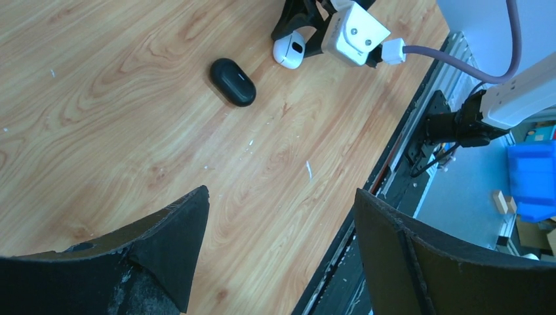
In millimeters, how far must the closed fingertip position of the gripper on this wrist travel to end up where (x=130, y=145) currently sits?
226

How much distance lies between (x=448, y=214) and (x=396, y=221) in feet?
2.187

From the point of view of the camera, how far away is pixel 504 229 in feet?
2.768

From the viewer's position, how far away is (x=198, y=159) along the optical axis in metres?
0.344

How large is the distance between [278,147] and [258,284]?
191mm

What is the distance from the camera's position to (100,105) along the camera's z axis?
289 mm

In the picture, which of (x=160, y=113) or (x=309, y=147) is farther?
(x=309, y=147)

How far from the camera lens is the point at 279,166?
1.339ft

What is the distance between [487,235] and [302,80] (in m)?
0.720

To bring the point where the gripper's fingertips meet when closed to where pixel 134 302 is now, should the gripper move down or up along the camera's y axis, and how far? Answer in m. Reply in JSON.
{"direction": "down", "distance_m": 0.020}

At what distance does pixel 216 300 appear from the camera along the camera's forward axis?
353 mm

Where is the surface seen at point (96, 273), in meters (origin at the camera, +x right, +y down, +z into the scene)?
(-0.038, 0.023, 0.057)

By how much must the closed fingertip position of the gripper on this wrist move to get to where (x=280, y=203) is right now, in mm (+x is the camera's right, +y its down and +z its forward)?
(-2, 44, 258)

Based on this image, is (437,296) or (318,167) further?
(318,167)

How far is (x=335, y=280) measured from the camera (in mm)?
465

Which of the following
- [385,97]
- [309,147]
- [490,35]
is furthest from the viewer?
[490,35]

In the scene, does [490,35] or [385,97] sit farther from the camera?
[490,35]

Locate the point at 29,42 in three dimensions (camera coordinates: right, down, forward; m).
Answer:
(-0.234, -0.108, 0.259)

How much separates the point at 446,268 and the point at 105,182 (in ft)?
1.035

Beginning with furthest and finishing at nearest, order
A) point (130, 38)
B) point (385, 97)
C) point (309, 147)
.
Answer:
1. point (385, 97)
2. point (309, 147)
3. point (130, 38)

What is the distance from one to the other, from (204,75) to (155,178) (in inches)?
5.42

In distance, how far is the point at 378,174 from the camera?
53.4cm

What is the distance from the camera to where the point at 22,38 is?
0.841 feet

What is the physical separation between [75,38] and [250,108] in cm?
20.0

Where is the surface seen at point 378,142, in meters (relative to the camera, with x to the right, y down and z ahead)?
(0.179, -0.033, 0.531)

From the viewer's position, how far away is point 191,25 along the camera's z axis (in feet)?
1.123

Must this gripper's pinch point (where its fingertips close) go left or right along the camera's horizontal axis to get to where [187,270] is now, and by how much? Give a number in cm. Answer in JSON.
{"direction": "left", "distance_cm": 3.8}
